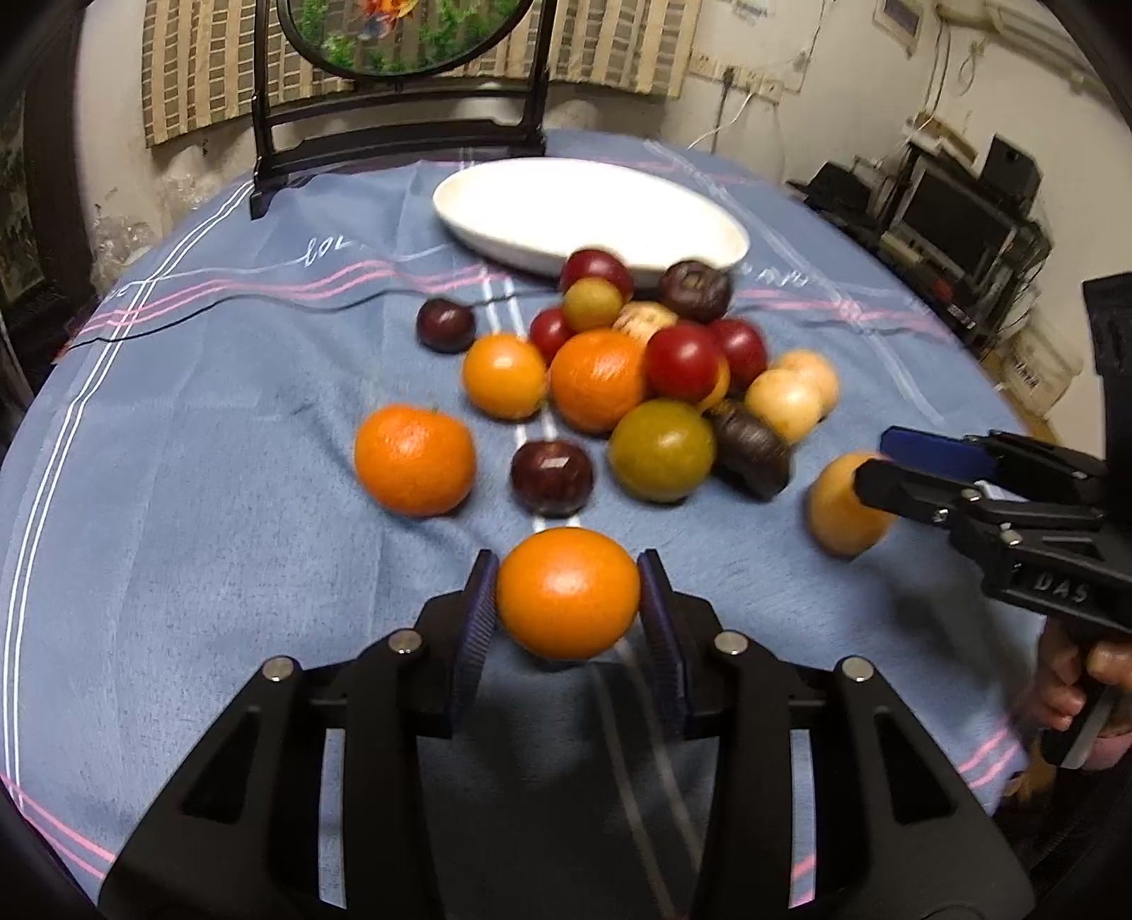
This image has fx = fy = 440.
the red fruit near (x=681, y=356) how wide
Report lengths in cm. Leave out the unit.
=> 2.9
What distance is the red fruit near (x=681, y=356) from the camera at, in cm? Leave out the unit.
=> 15.7
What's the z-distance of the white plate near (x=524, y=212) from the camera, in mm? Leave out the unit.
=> 336
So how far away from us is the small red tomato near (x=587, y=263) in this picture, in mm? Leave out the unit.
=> 203
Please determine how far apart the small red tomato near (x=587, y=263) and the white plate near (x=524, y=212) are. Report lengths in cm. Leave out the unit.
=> 17.9
